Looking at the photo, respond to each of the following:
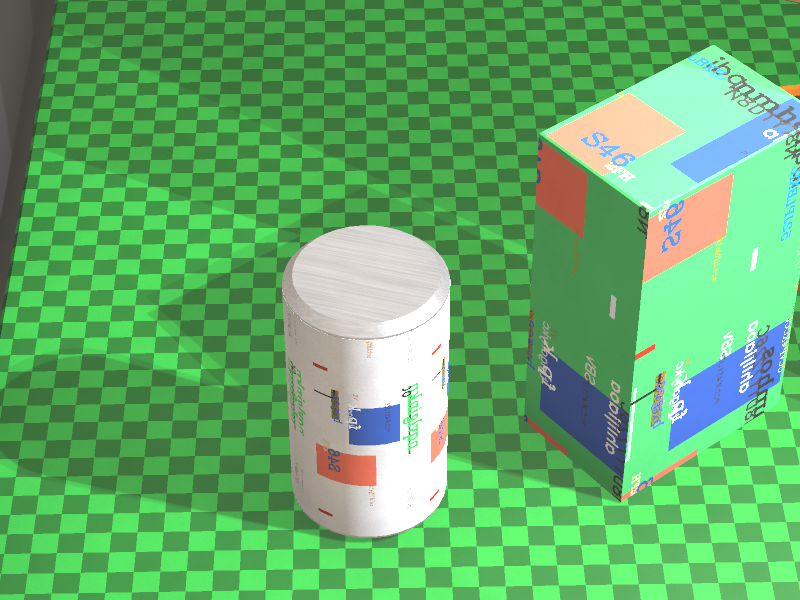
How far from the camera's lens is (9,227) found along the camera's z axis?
1110mm

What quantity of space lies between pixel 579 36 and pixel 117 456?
38.3 cm

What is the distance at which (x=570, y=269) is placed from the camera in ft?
2.879

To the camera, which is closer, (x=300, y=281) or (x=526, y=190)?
(x=300, y=281)

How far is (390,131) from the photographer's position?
111.6cm

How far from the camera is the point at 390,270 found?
85.1cm

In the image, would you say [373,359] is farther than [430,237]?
No

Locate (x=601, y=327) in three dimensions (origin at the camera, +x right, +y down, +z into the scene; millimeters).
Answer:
(81, 11, 877)

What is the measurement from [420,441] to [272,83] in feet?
1.076

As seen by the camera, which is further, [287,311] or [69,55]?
[69,55]

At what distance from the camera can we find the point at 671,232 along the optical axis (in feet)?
2.737

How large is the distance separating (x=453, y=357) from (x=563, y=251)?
0.131 m

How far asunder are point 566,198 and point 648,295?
0.050 m

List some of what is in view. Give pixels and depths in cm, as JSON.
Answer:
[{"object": "can", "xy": [367, 379], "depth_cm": 84.3}]

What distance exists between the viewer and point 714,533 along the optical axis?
2.992 feet

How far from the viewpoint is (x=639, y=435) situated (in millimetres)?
903

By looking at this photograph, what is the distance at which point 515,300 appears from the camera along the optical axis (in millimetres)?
1020

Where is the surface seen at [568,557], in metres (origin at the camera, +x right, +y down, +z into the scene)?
(0.070, 0.107, 0.902)
